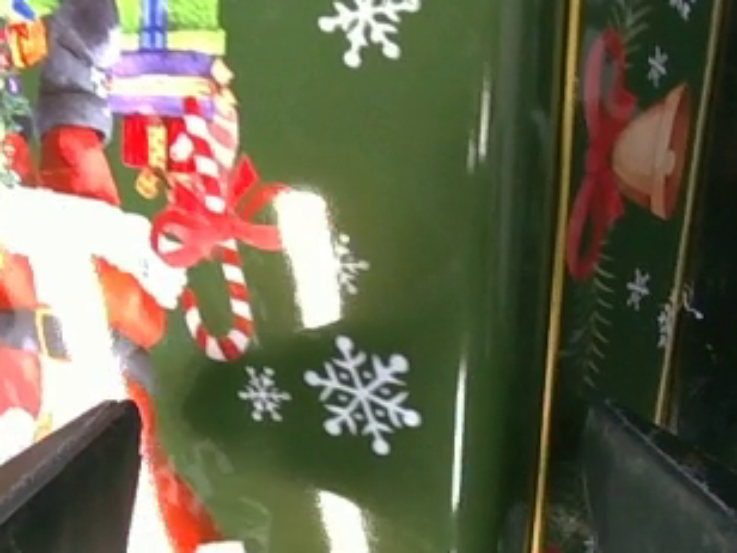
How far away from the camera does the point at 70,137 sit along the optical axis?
15.9 cm

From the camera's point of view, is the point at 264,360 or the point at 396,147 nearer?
the point at 396,147

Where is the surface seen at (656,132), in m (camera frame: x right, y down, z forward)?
(0.043, -0.021, 0.139)

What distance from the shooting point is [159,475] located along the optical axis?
0.162m

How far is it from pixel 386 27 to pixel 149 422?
8.1 centimetres

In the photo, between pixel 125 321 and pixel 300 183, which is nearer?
pixel 300 183

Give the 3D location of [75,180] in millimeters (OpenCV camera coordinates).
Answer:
(-50, -16, 160)

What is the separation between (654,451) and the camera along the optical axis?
117 mm

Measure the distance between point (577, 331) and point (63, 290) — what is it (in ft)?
0.301

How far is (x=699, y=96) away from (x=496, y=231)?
2.12 inches

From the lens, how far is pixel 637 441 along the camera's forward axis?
12.3cm

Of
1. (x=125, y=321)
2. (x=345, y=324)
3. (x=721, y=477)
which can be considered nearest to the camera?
(x=721, y=477)

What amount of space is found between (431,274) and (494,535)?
38mm

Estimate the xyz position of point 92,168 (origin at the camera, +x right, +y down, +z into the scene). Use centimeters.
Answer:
(-4.6, -1.8, 15.7)

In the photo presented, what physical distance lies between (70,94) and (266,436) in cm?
6.5

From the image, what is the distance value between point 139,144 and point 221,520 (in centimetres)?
6.3

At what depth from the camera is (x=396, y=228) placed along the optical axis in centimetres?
12.3

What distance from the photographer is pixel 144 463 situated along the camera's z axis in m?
0.163

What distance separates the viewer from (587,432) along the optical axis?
14.1 centimetres

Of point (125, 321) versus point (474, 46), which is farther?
point (125, 321)

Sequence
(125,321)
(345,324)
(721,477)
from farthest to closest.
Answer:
1. (125,321)
2. (345,324)
3. (721,477)

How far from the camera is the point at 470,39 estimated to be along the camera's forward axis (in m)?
0.112

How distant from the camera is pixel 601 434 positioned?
0.445 feet
